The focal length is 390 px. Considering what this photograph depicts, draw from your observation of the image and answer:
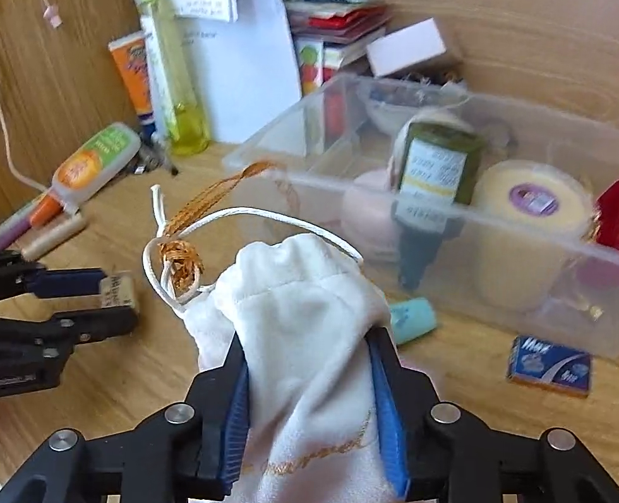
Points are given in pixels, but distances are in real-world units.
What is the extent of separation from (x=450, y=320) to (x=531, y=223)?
0.074m

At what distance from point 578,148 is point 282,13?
0.841ft

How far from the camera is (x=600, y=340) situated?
16.7 centimetres

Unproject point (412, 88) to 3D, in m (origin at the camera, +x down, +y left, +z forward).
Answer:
(-0.131, -0.083, 0.288)

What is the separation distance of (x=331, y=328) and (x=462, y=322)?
13.5 cm

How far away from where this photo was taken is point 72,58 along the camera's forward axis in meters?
0.337

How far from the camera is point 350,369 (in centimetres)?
10.1

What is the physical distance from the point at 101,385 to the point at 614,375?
0.300 m

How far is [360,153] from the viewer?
1.150 feet

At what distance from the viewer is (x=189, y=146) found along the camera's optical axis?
0.394 meters

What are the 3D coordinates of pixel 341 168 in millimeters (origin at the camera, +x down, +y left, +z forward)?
(-72, -28, 333)

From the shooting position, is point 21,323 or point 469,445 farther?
point 21,323

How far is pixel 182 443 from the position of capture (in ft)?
0.232

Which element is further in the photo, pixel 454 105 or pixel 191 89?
pixel 191 89

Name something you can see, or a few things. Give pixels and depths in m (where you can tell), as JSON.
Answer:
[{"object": "pale yellow round tub", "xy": [528, 215]}, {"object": "white drawstring pouch", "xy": [308, 330], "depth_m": 0.104}, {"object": "green-capped bottle", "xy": [434, 170], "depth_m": 0.174}]

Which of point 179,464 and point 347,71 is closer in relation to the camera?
point 179,464

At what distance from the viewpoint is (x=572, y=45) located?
268 mm

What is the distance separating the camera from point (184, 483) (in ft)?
0.211
